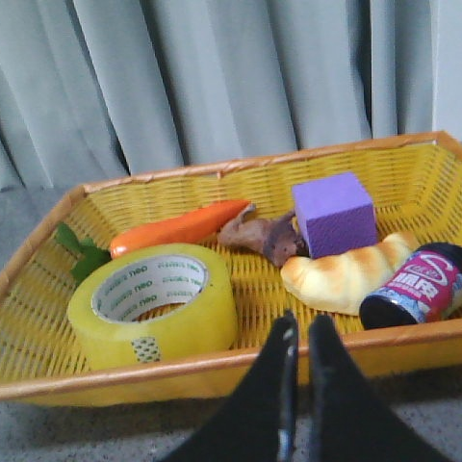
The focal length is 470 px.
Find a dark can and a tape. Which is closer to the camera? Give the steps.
Dark can: at (433, 283), depth ~ 30.5 cm
Tape: at (155, 276), depth ~ 38.0 cm
Compare the depths: 30.5 < 38.0
Closer to the camera: dark can
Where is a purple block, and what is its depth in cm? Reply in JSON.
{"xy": [335, 212], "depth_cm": 38.3}
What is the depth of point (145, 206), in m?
0.496
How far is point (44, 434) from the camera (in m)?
0.305
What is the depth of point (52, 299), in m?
0.379
